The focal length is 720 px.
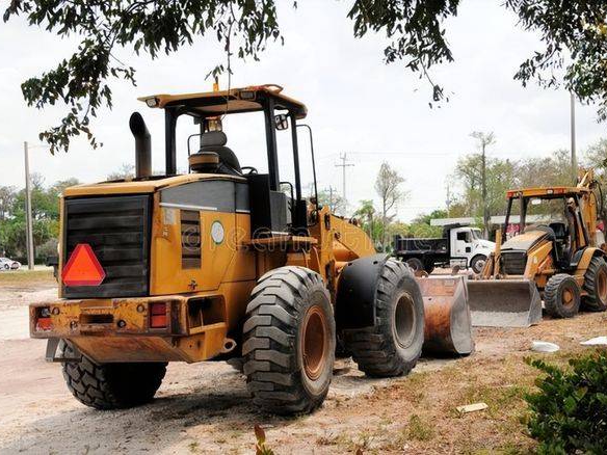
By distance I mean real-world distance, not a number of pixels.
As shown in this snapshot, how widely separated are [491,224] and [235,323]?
4992 centimetres

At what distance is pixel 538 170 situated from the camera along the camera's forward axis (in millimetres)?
56240

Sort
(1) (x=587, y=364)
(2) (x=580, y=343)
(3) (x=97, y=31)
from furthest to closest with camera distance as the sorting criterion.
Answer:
(2) (x=580, y=343) > (3) (x=97, y=31) > (1) (x=587, y=364)

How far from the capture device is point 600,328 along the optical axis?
11915mm

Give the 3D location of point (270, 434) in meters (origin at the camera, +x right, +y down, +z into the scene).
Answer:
(-0.26, 1.67, 5.84)

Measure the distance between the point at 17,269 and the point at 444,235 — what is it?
42.3m

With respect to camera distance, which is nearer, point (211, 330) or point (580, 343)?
point (211, 330)

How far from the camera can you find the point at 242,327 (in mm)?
6739

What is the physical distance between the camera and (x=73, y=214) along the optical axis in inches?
242

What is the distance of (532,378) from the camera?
7.57m

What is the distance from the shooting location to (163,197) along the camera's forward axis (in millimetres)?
5982

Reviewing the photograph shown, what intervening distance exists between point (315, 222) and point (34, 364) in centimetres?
578

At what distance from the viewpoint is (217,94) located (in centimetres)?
731

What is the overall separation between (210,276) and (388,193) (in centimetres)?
5636

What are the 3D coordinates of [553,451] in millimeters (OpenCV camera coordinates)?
(1172, 1050, 3372)

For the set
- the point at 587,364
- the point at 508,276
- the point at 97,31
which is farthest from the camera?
the point at 508,276

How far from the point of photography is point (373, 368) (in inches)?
319

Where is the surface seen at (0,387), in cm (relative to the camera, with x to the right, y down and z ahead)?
(-386, 205, 927)

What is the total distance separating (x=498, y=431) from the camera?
542 centimetres

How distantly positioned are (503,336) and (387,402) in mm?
5264

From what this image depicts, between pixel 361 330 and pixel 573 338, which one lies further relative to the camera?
pixel 573 338

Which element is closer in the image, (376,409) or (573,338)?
(376,409)

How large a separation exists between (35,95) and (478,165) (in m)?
58.9
